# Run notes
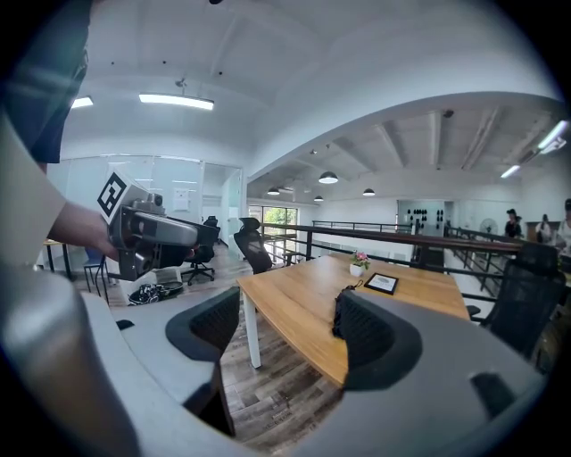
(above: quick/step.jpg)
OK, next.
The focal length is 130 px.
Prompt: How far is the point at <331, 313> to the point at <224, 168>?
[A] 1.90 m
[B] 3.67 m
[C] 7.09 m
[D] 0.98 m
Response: B

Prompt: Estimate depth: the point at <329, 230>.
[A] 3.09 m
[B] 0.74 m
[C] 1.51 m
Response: C

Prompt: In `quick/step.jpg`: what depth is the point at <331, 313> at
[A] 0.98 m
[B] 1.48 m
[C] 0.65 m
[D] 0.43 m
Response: D

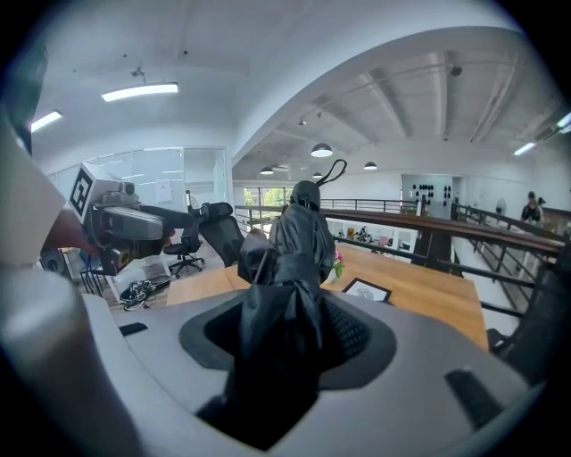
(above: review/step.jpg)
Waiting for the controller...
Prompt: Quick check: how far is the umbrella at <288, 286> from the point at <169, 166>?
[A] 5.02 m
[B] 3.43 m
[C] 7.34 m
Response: B

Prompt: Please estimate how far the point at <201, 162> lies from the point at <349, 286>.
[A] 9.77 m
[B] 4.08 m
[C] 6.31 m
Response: B

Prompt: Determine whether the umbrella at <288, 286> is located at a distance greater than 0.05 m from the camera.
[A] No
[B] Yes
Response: B

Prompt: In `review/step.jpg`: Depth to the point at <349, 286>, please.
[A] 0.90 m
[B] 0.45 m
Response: B

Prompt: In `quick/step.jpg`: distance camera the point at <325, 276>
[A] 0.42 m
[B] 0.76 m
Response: B

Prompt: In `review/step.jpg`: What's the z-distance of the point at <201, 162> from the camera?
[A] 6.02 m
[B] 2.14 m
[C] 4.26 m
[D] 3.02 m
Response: D

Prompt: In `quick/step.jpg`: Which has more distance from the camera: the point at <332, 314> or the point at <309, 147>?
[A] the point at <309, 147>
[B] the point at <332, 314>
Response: A

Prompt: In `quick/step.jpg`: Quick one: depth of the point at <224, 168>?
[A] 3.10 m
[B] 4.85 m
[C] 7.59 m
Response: A

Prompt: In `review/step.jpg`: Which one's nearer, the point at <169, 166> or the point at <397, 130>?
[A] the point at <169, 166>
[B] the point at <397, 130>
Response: A

